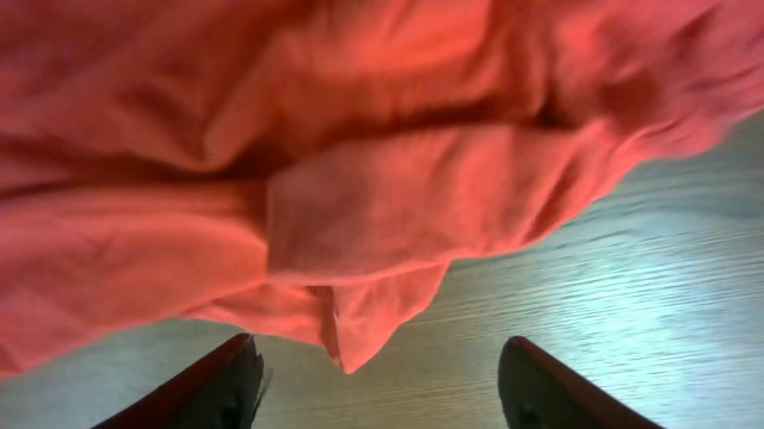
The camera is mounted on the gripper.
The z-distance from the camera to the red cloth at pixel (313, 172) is 0.175 metres.
